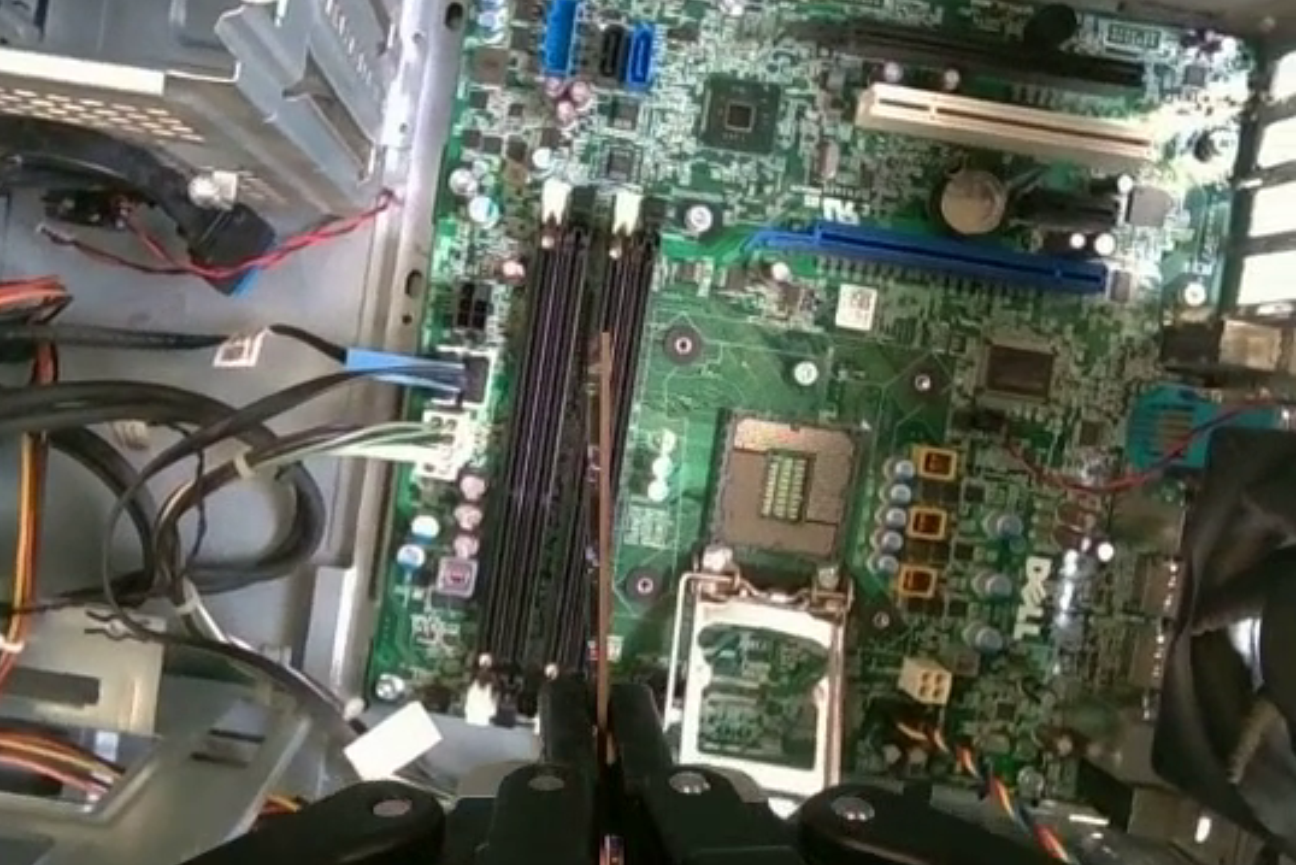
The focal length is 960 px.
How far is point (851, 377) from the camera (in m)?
0.29
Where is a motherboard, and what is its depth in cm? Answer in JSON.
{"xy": [861, 239], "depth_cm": 28.2}
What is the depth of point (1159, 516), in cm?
29.5
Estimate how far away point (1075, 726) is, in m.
0.30
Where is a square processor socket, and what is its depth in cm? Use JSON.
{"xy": [786, 475], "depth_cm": 29.6}
